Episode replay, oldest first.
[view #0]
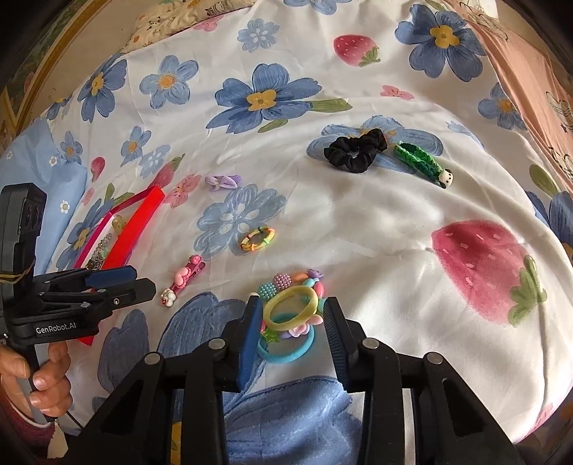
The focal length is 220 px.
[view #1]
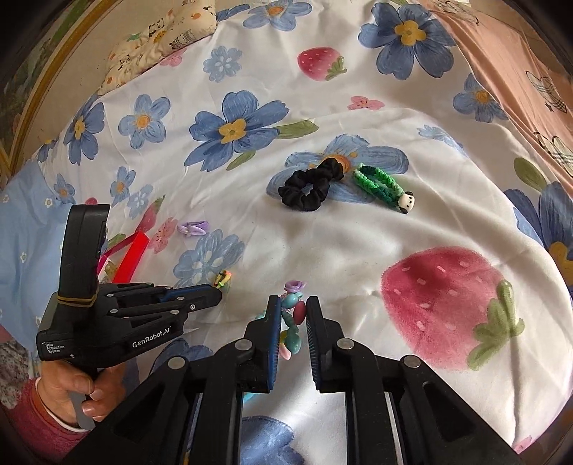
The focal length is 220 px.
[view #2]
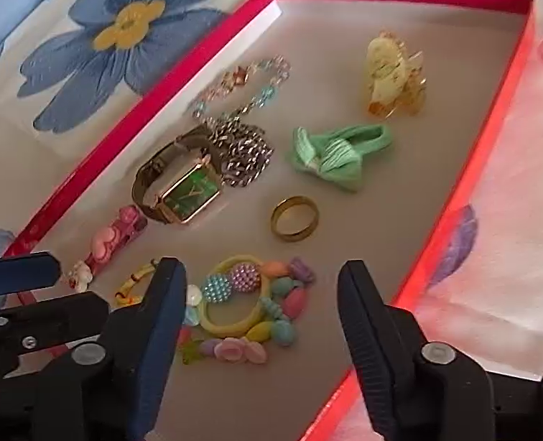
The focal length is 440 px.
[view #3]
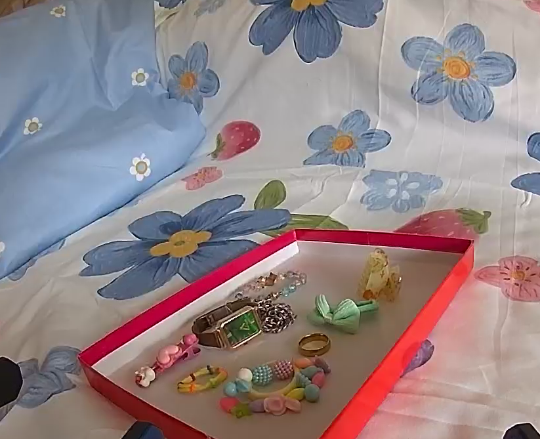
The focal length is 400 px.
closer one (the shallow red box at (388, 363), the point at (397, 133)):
The shallow red box at (388, 363).
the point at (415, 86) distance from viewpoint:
60 centimetres.
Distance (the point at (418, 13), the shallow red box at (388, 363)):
60 centimetres.
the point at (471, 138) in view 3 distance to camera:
57 centimetres.
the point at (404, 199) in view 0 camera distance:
18 centimetres.
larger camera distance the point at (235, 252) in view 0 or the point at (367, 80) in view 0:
The point at (367, 80) in view 0.
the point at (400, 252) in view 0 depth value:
15 centimetres.
